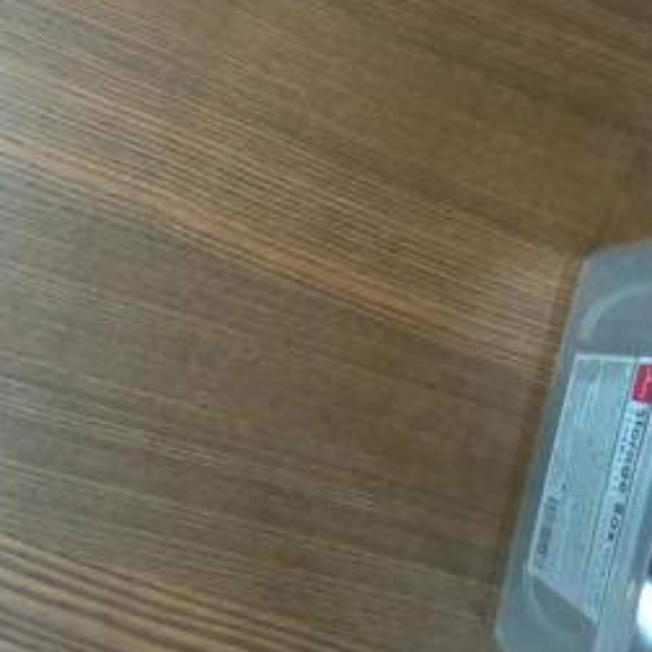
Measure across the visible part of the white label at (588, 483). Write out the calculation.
Physical size ≈ 7.9 cm
Opposite edges: (563, 597), (617, 357)
Size in pixels = √((617 - 563)² + (597 - 357)²) = 246 px
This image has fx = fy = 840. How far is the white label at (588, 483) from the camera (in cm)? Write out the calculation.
Depth = focal length × physical size / size in pixels = 840 × 7.9 / 246 = 27.0 cm
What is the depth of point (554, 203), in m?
0.327
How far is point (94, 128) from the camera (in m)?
0.297
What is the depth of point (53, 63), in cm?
29.4
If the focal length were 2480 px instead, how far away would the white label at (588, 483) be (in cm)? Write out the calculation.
Depth = focal length × physical size / size in pixels = 2480 × 7.9 / 246 = 79.6 cm
